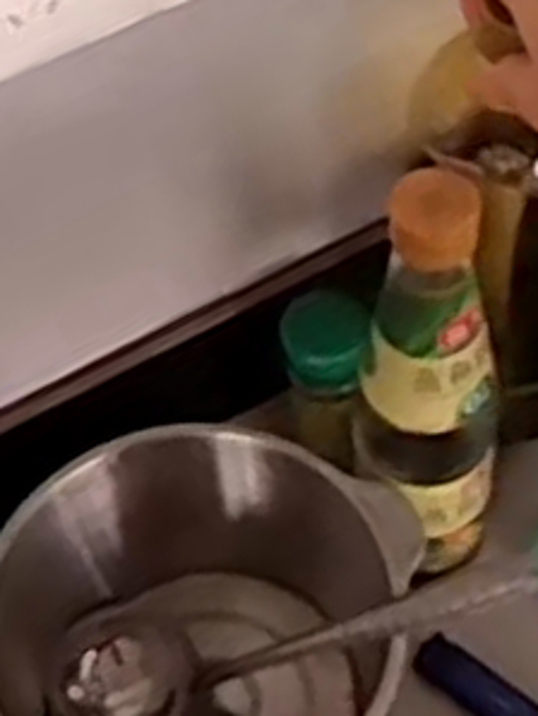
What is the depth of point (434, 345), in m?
0.603
